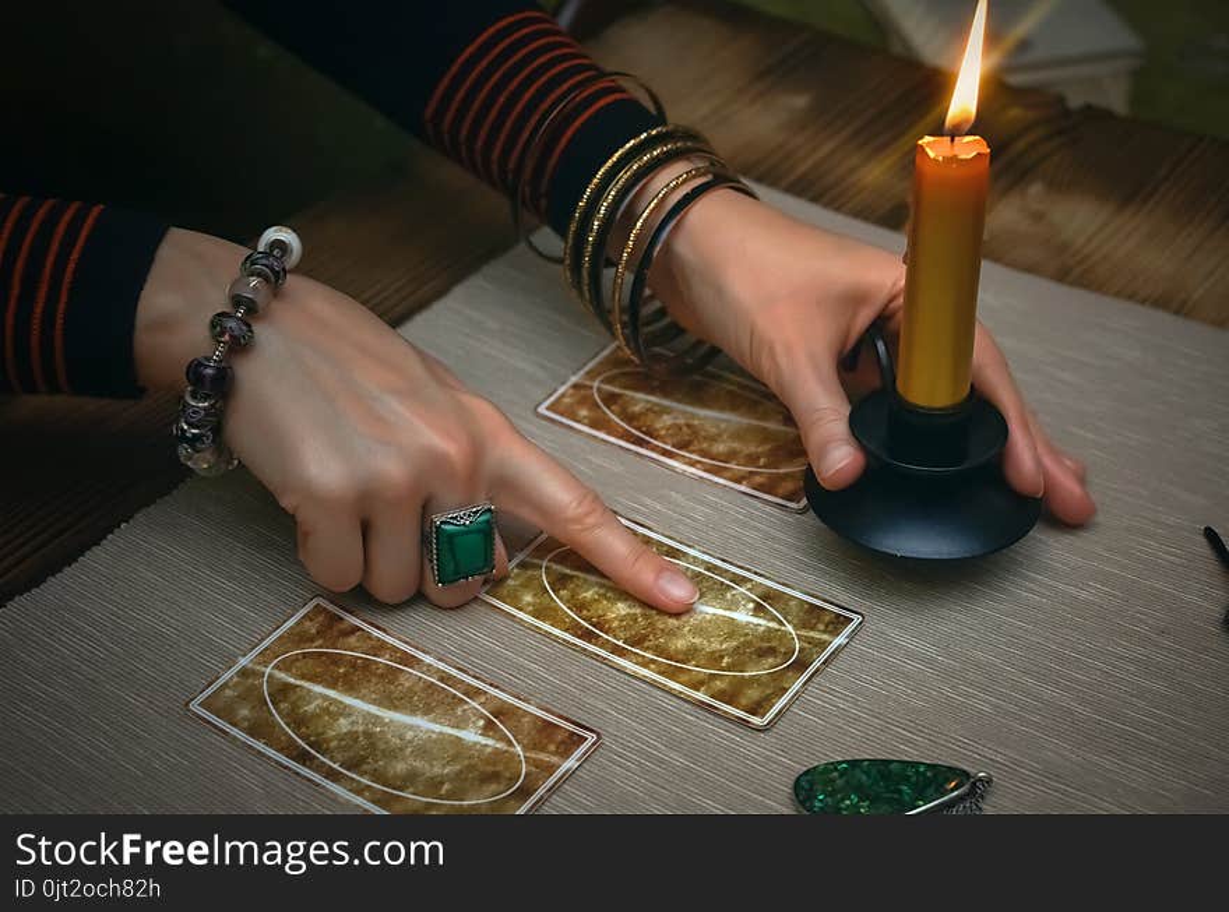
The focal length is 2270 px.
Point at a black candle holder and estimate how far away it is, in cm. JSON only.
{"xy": [926, 476], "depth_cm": 73.4}
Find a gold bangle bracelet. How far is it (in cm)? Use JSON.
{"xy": [611, 214], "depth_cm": 85.4}
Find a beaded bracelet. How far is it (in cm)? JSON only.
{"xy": [229, 337], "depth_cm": 75.3}
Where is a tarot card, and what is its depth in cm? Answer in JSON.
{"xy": [390, 722], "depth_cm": 72.4}
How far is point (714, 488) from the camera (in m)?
0.822
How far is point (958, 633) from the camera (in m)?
0.754
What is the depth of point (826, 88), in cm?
108.8
